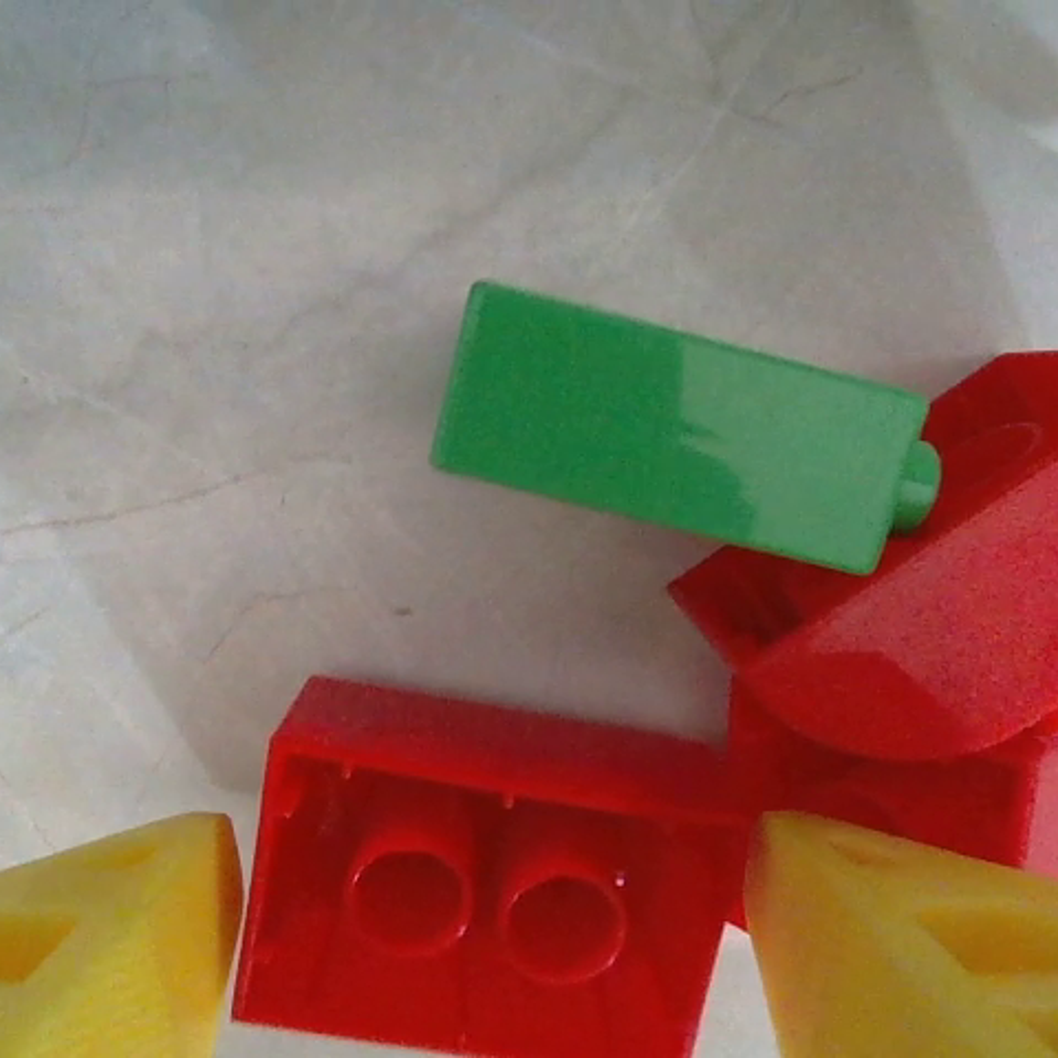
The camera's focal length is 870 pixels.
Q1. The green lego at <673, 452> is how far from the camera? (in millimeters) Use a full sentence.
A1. Looking through the camera, the green lego at <673, 452> is about 69 millimeters away.

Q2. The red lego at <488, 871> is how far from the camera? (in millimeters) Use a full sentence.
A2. Looking through the camera, the red lego at <488, 871> is about 90 millimeters away.

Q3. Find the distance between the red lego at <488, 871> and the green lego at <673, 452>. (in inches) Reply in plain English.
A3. Straight-line distance, the red lego at <488, 871> to the green lego at <673, 452>: 1.9 inches.

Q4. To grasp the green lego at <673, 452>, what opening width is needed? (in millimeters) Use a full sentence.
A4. Measured across, the green lego at <673, 452> comes to 15 millimeters.

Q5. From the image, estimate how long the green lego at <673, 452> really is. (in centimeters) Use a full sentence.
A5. The length of the green lego at <673, 452> is about 4.2 centimeters.

